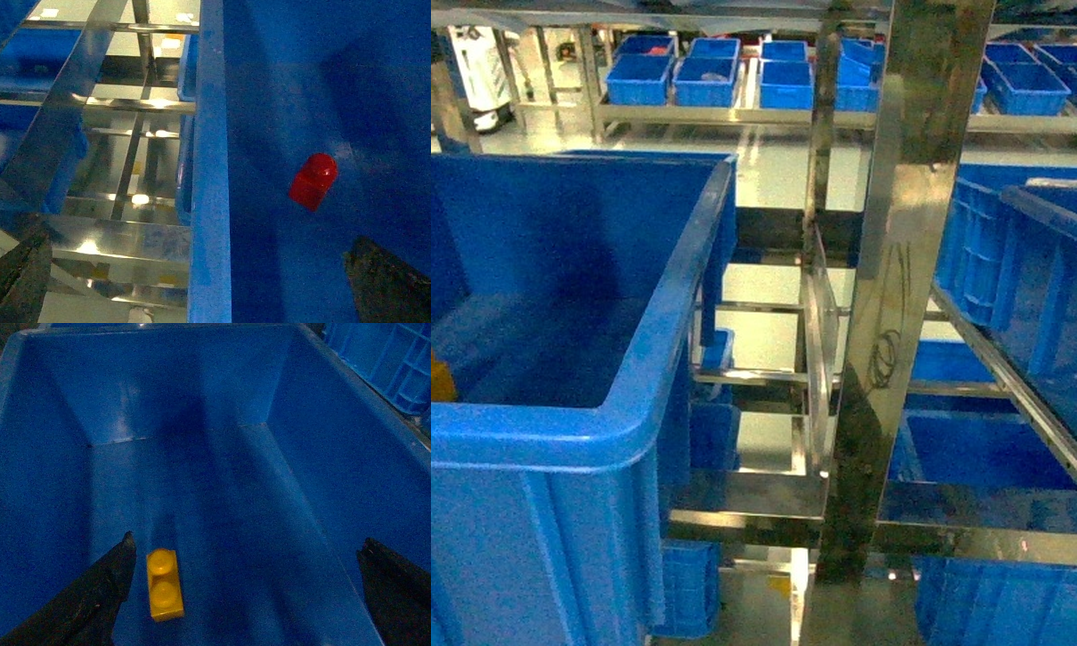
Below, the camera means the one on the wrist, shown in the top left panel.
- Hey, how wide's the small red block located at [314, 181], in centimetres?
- 3 cm
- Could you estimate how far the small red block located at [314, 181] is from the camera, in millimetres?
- 332 mm
